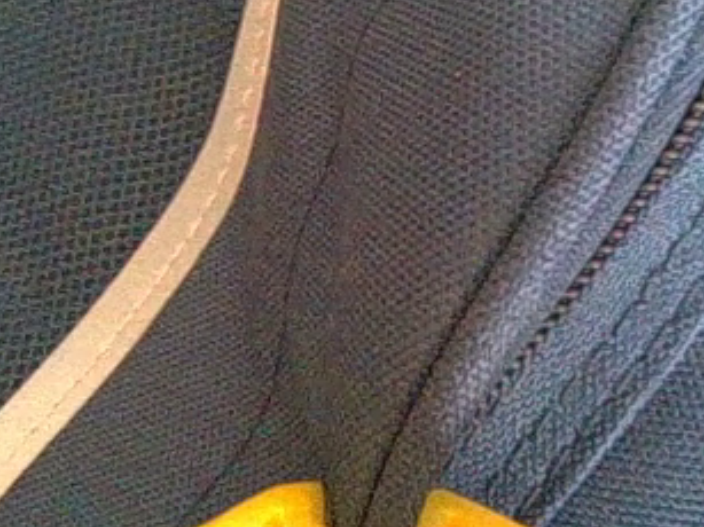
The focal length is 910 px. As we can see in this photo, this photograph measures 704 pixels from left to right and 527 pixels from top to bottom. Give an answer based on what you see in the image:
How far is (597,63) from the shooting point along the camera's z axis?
0.087 metres

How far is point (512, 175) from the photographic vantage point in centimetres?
8.8

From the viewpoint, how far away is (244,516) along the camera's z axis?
86 mm

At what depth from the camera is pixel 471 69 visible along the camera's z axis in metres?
0.090

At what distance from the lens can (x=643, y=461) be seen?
0.106 meters
